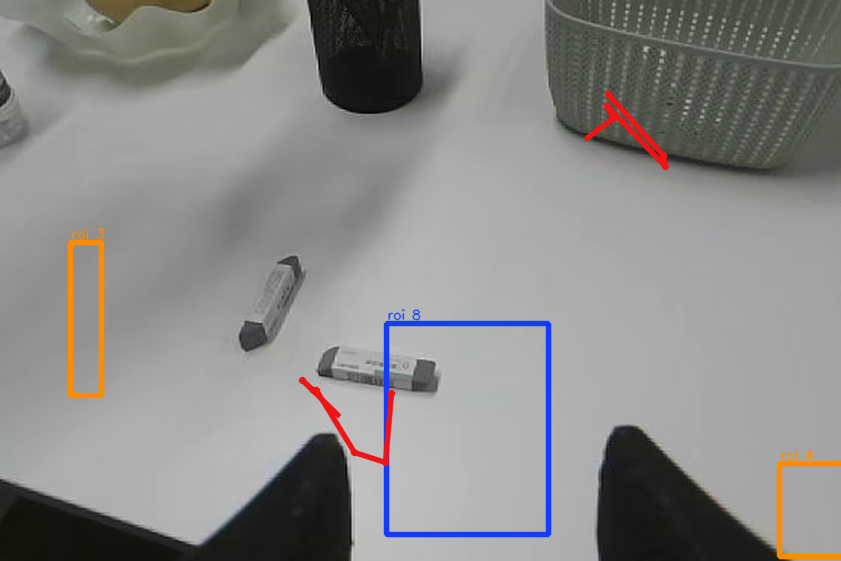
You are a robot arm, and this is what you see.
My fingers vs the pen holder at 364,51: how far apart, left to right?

0.068 m to the left.

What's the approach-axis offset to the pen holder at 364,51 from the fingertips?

0.435 m.

